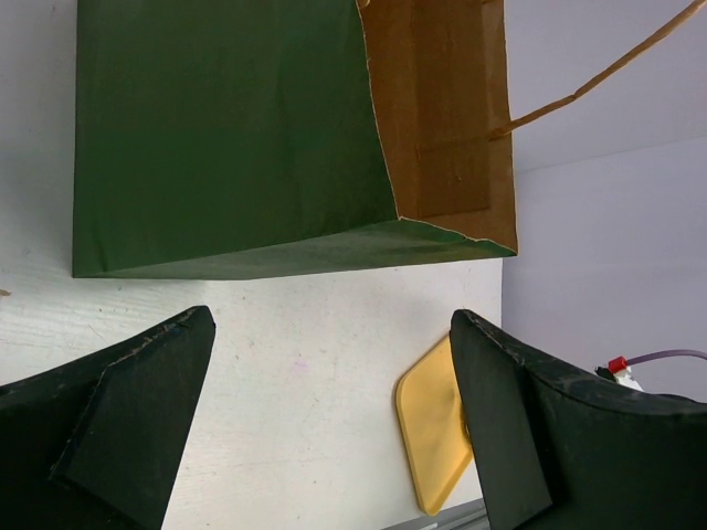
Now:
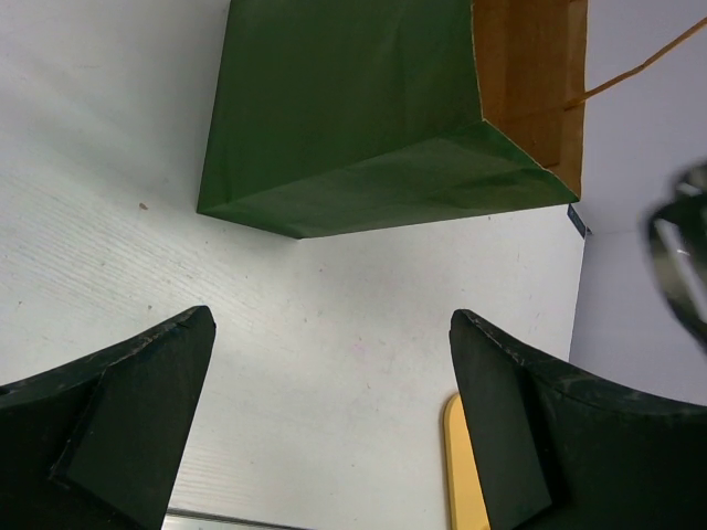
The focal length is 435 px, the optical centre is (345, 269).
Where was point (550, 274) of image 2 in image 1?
hidden
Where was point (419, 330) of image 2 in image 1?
[359, 325]
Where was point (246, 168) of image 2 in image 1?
[124, 239]
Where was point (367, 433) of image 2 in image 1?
[322, 445]
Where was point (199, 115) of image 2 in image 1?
[52, 158]
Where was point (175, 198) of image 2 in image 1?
[45, 270]
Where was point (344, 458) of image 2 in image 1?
[303, 478]
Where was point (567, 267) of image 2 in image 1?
hidden
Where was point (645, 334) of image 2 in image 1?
[569, 267]
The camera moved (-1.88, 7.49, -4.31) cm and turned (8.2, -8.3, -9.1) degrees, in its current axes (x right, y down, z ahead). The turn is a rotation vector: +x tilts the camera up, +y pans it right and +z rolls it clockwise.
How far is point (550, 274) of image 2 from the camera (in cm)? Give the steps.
In image 1: hidden, so can't triangulate
Estimated depth ~ 84.6 cm
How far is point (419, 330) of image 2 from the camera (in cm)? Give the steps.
In image 1: (359, 325)
Lens distortion: small
With the camera's turn undone = (359, 325) rotated by (-8.2, 8.3, 9.1) degrees = (409, 398)
Parallax in y = 398 - 330 = 68 px
Pixels from centre = 398 - 269 = 129 px
Depth = (focal length * move down - pixels from centre * move ahead) / parallax = (435 * 7.49 - 129 * (-4.31)) / 68 = (3258.15 - (-555.99)) / 68 = 3814.14 / 68 = 56.1 cm
